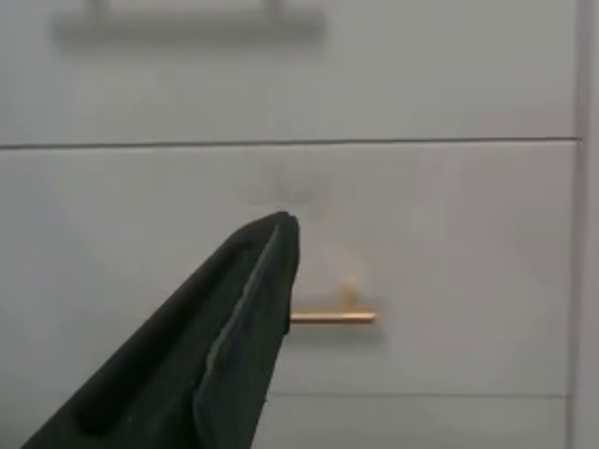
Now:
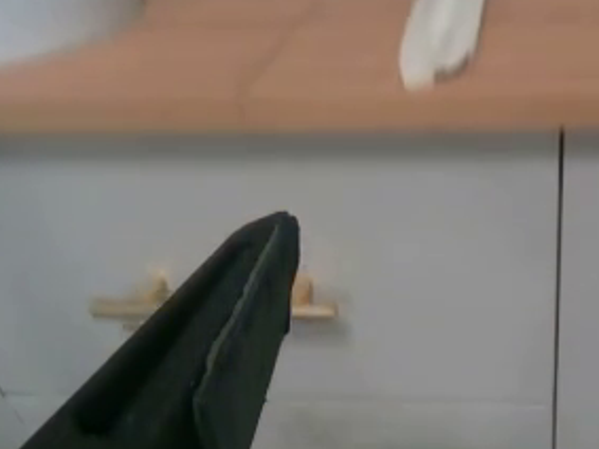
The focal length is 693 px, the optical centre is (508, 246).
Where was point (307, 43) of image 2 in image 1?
out of view
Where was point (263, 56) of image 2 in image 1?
out of view
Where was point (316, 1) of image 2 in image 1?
out of view
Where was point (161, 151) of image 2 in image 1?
out of view
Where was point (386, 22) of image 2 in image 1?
out of view
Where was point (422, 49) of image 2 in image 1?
out of view
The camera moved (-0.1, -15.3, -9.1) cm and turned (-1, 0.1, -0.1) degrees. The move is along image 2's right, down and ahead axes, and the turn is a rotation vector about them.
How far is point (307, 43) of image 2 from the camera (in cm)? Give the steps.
In image 1: out of view, so can't triangulate
Depth by eye ~ 40.0 cm
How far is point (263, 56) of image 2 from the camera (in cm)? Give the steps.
In image 1: out of view, so can't triangulate
Depth by eye ~ 38.8 cm
